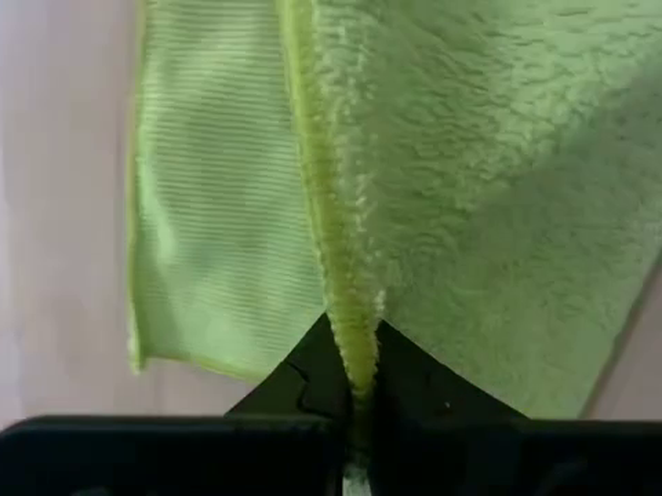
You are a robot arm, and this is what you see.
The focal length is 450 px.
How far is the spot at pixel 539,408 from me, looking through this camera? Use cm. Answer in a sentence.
The range from the camera to the spot at pixel 539,408 is 14.3 centimetres.
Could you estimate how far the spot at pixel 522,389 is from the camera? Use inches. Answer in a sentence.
The spot at pixel 522,389 appears at a camera distance of 5.5 inches.
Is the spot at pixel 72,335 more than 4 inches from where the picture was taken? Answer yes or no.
yes
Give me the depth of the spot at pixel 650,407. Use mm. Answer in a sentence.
The camera sees the spot at pixel 650,407 at a depth of 140 millimetres.
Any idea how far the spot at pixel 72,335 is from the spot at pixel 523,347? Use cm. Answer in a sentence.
The distance from the spot at pixel 72,335 to the spot at pixel 523,347 is 16.4 centimetres.
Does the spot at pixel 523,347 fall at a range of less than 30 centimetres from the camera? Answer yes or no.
yes
